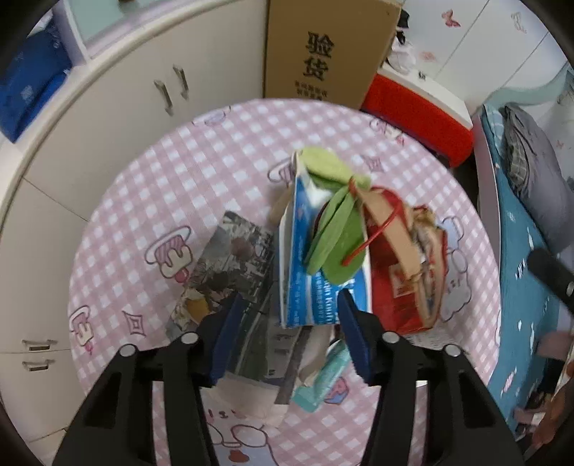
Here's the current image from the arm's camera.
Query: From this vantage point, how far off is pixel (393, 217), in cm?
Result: 14.5 cm from the camera.
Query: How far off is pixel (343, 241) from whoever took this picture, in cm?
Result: Depth: 14.8 cm.
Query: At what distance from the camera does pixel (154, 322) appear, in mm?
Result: 163 mm from the camera.
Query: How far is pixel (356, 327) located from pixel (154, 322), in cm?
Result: Around 17.5 cm, point to point.
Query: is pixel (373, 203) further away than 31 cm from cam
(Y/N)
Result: N
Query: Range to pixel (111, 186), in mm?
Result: Approximately 193 mm.
